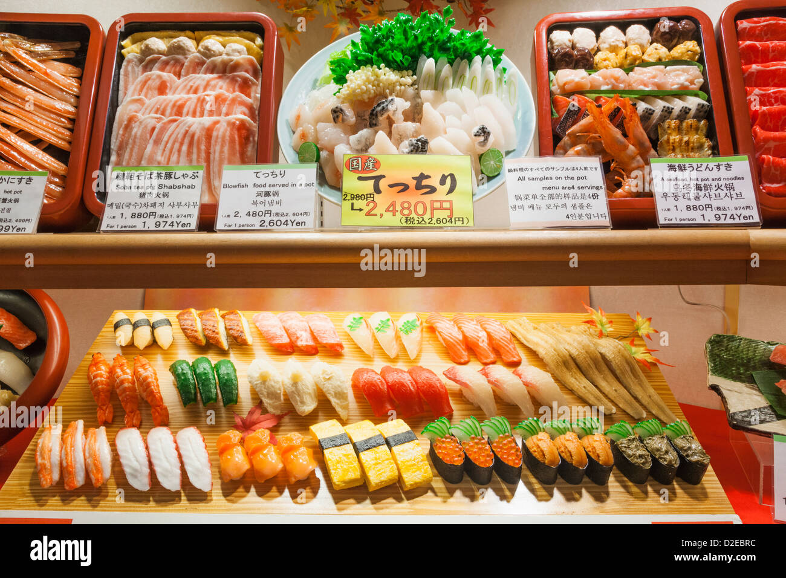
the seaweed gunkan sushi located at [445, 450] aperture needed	3.2 centimeters
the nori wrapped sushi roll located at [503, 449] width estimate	2.6 centimeters
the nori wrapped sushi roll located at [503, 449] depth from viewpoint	53.2 centimeters
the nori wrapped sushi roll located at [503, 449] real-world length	6.5 centimeters
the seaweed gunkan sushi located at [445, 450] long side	6.3 centimeters
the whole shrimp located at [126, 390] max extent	8.0 centimeters
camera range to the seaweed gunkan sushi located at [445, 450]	53.5 centimeters
